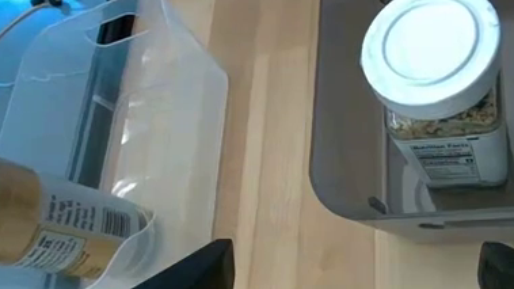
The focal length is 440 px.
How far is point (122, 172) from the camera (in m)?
0.357
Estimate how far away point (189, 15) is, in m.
0.384
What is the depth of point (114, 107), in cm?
38.8
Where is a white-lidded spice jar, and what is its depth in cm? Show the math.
Pixel: (430, 57)
Opposite edges: (373, 90), (499, 82)
Size in pixels = √((499 - 373)² + (90 - 82)²) = 126 px
Real size ≈ 4.1 cm
Depth = focal length × real size / size in pixels = 440 × 4.1 / 126 = 14.3 cm
